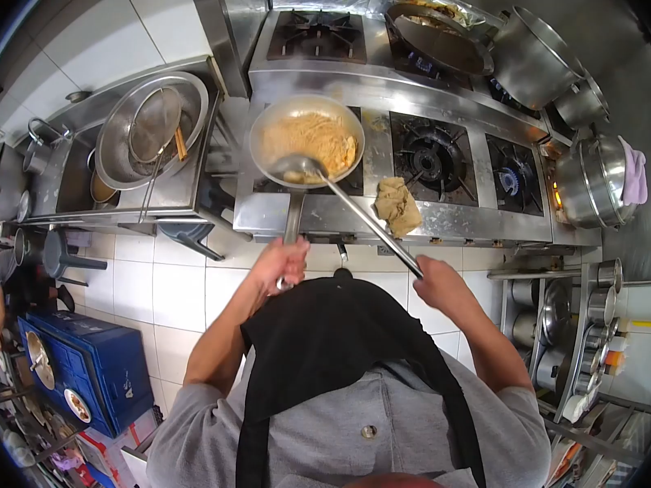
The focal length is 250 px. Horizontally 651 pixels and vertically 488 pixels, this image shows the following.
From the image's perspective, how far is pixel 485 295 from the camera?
1514mm

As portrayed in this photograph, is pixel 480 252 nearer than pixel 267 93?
No

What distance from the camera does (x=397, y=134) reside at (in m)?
0.707

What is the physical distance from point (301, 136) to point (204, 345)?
52.6 centimetres

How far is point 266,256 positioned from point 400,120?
61.3 centimetres

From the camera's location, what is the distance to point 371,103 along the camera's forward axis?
0.721 metres

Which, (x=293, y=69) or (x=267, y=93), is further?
(x=267, y=93)

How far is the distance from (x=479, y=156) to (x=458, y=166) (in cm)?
12.3

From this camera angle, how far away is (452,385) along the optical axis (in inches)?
7.84

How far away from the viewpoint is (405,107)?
0.725 meters

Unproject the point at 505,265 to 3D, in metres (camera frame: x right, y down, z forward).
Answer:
(1.360, 0.171, 1.532)

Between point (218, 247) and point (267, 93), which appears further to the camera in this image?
point (218, 247)

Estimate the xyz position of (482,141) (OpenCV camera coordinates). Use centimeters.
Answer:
(58.1, -37.9, 73.5)

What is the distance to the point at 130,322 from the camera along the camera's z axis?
4.083ft

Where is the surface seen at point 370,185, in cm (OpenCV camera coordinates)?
(12.7, -16.3, 68.3)

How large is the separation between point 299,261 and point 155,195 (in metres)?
0.468

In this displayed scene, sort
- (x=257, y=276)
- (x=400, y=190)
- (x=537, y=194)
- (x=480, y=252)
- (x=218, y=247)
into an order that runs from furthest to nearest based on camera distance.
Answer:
1. (x=480, y=252)
2. (x=218, y=247)
3. (x=537, y=194)
4. (x=400, y=190)
5. (x=257, y=276)

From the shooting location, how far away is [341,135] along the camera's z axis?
0.617 meters

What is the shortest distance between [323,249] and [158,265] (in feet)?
3.539

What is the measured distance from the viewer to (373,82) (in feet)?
2.337

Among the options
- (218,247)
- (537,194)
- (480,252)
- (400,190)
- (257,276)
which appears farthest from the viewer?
(480,252)

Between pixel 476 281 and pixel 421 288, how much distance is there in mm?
1433

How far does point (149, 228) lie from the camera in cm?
124.8
